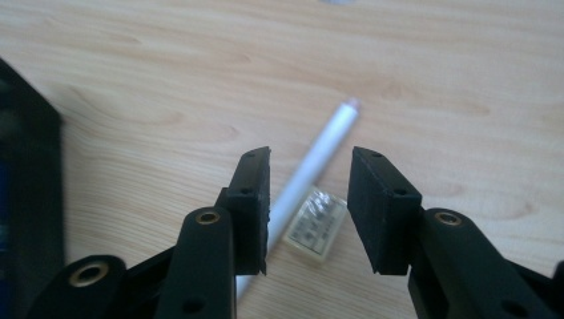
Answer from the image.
Prompt: If a level laser beam moves upward across the image from its bottom, which of the pen near [319, 156] or the small wrapped eraser near [318, 225] does it cross first? Answer in JSON.
Response: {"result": "the small wrapped eraser"}

Prompt: In top-left-origin pixel coordinates, is the y of the pen near [319, 156] minus the y of the small wrapped eraser near [318, 225] positive or negative? Answer in JSON.
Response: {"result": "negative"}

